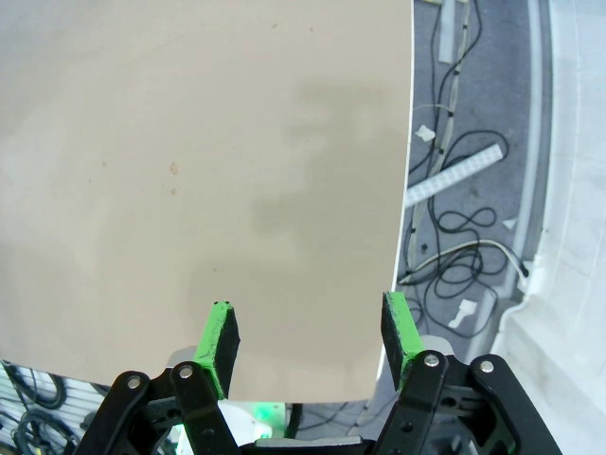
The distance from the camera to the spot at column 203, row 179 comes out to 12.3 in.
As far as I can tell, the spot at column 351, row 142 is 12.2 in from the camera.
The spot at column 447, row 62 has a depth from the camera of 43.7 in.
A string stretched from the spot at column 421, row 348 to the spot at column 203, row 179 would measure 10.4 in.
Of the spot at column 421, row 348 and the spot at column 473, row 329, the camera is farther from the spot at column 473, row 329.
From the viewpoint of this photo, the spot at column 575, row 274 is 38.1 in away.
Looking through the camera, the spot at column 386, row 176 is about 12.6 in away.
